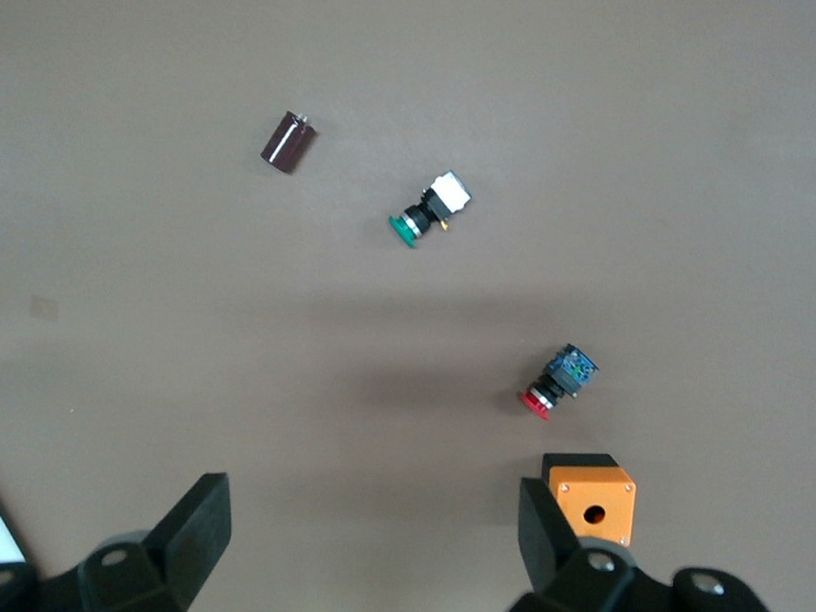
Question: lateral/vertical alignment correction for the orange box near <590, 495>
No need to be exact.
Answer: Right 0.19 m / down 0.16 m

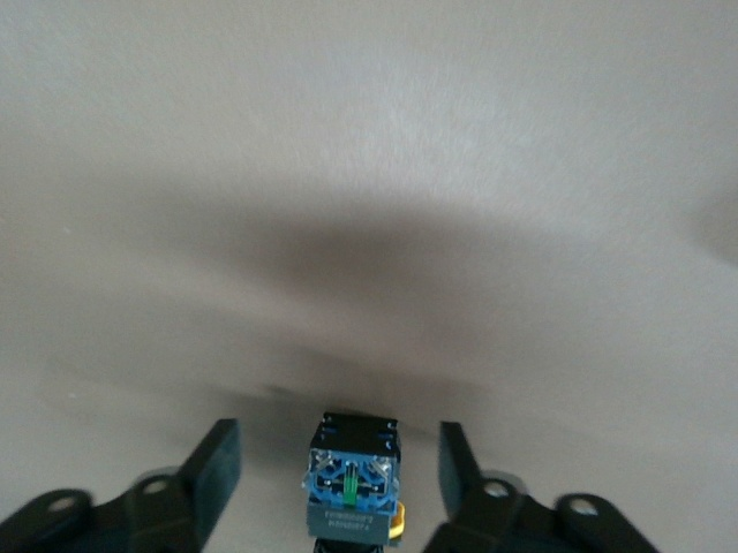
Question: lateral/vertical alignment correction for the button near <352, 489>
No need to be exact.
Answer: Right 0.00 m / down 0.02 m

